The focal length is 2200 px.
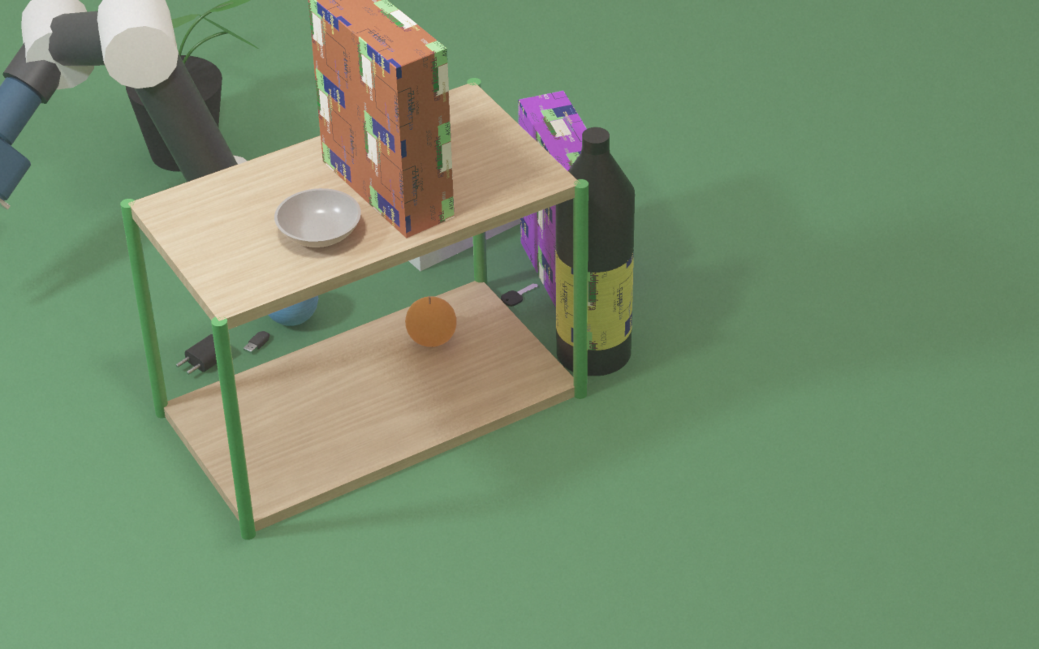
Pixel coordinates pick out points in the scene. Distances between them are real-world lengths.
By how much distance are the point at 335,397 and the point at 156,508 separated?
246mm

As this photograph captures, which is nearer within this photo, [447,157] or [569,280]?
[447,157]

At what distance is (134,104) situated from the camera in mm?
2793

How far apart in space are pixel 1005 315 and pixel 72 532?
1112 millimetres

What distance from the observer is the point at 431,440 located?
2443mm

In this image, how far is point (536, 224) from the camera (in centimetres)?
263.4

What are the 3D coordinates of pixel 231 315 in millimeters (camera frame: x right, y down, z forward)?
(-284, -8, 2167)

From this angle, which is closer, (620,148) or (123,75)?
(123,75)

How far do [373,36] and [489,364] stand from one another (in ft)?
1.681

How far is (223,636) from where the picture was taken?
7.377 feet

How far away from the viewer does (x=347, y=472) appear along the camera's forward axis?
94.73 inches

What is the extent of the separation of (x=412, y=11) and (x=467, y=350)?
2.486 feet

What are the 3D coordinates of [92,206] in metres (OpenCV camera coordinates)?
(-0.544, -0.151, 2.803)

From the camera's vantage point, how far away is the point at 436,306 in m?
2.534

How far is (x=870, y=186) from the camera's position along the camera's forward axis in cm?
280.9

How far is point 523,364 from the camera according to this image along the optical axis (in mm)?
2537

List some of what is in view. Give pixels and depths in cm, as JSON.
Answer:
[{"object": "plug", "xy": [256, 341], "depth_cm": 258.4}, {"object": "charger", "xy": [200, 355], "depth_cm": 255.0}]

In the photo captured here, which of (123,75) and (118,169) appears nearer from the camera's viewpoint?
(123,75)
